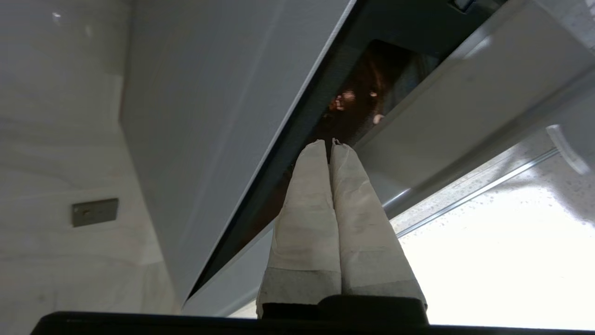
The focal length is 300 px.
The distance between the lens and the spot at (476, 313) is 35.7 centimeters.
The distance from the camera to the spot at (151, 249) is 97.6 centimeters.
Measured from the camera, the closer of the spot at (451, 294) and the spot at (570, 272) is the spot at (570, 272).
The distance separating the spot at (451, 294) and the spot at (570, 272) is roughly 12.9 centimeters.
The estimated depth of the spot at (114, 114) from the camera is 54.5 centimeters.
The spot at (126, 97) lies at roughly 48.3 centimeters from the camera.
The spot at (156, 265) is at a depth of 107.4 centimeters.
